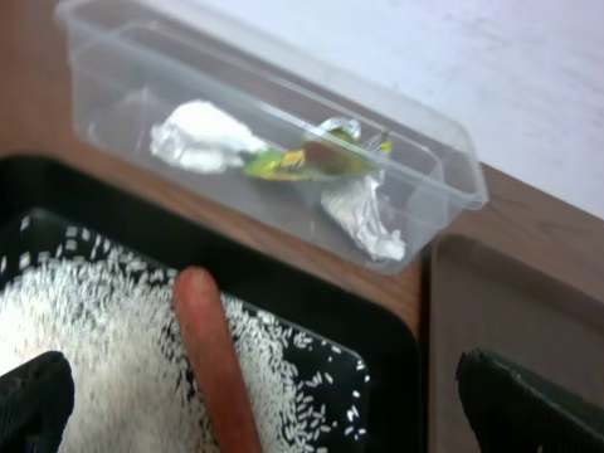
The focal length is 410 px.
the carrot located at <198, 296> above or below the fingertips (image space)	above
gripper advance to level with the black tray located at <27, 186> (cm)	16.9
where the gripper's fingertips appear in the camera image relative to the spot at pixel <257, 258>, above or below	below
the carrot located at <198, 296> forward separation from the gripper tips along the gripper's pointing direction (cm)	11.7
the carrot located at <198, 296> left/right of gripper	left
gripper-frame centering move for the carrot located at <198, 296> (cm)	left by 3.6, down by 6.3
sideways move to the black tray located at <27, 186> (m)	left by 0.148
